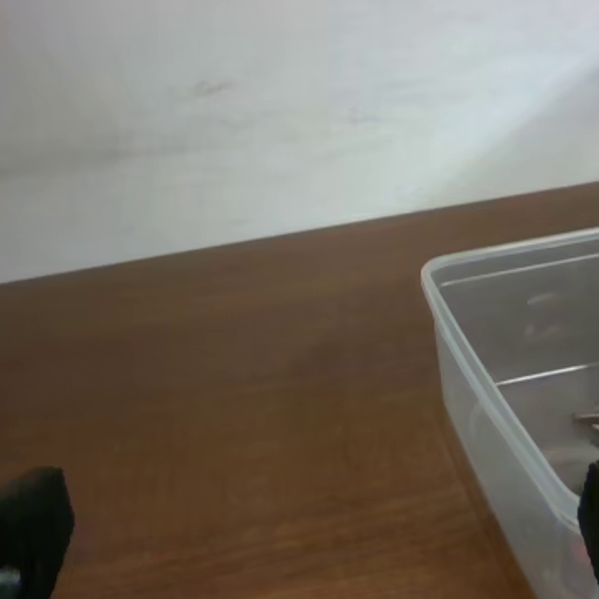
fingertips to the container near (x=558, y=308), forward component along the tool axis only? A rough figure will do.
0.23m
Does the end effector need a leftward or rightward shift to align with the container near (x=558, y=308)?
Right
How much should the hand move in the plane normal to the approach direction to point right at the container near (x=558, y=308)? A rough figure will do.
0.14m right and 0.08m down
